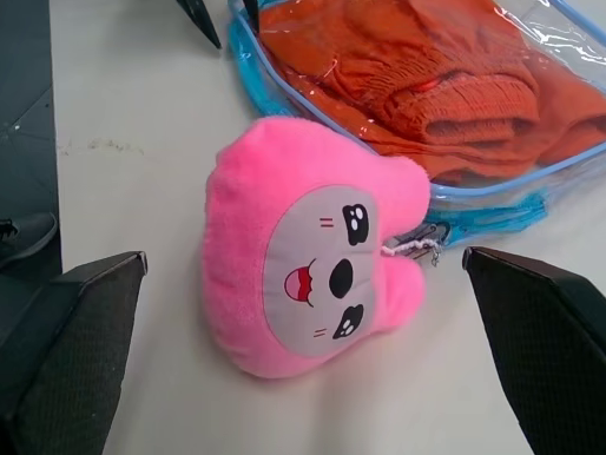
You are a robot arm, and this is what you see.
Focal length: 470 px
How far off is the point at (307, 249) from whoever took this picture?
Approximately 152 millimeters.

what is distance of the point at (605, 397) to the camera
Approximately 62 millimeters.

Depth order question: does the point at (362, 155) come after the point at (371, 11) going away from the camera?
No.

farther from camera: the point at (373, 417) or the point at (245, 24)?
The point at (245, 24).

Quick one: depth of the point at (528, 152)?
Approximately 256 millimeters.

